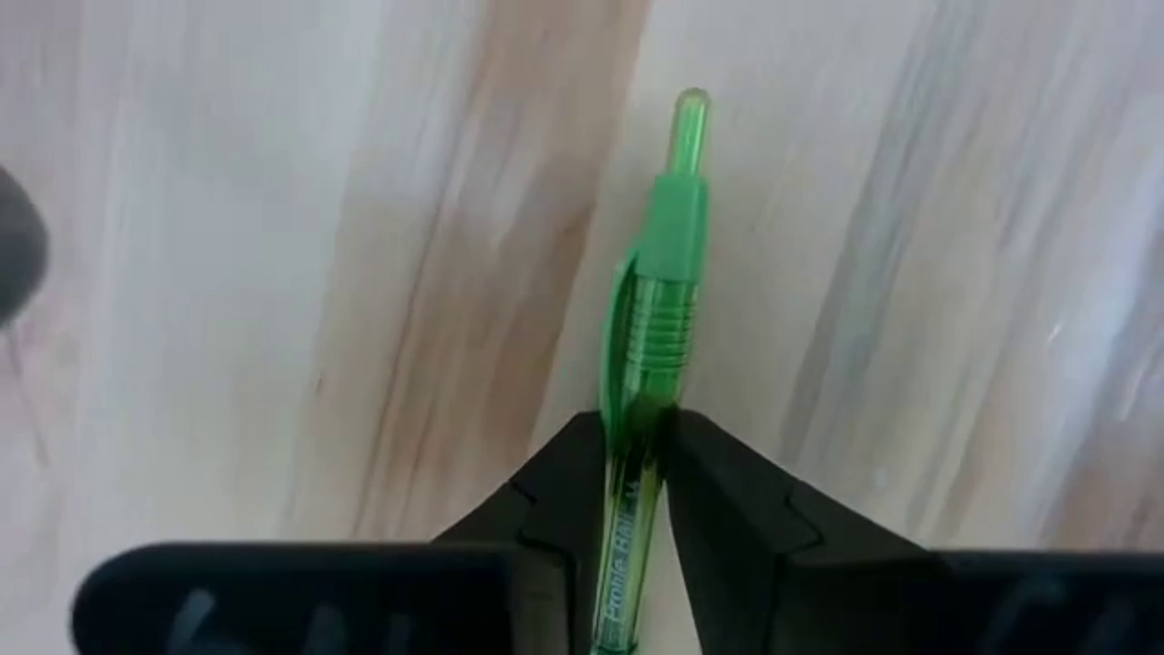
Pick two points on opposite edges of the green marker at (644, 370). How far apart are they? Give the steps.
Physical size: about 1.3 cm
Opposite edges: (603, 364), (680, 376)
Apparent size = sqrt((680 - 603)^2 + (376 - 364)^2) = 78 px
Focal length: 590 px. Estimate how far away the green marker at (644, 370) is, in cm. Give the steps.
Depth = focal length * physical size / apparent size = 590 * 1.3 / 78 = 9.8 cm
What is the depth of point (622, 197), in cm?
10.2
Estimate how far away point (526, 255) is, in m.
0.10
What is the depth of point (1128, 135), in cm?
10.0
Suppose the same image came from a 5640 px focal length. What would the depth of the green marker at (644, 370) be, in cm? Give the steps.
Depth = focal length * physical size / apparent size = 5640 * 1.3 / 78 = 94.0 cm
